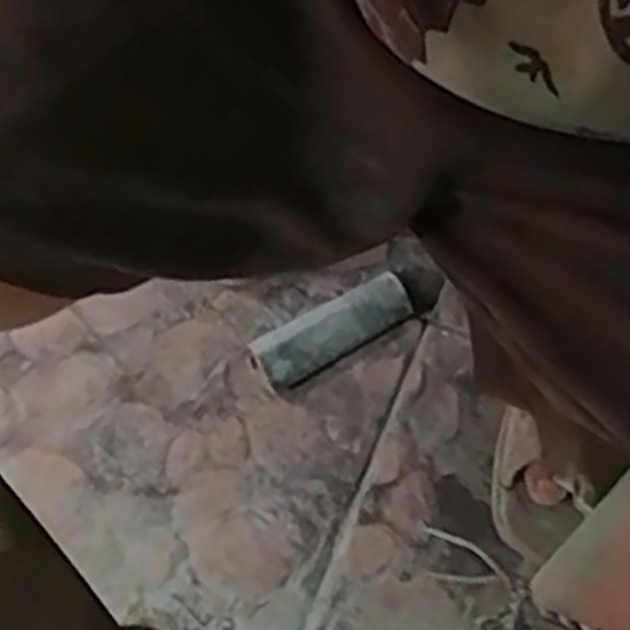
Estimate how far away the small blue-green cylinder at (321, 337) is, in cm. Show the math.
Endpoints: (261, 369), (404, 288)
True span ≈ 11.5 cm
Span in the image = sqrt((404 - 261)^2 + (369 - 288)^2) = 164 px
Focal length ≈ 940 px
Distance from the camera = focal length * true span / span in the image = 940 * 11.5 / 164 = 65.9 cm
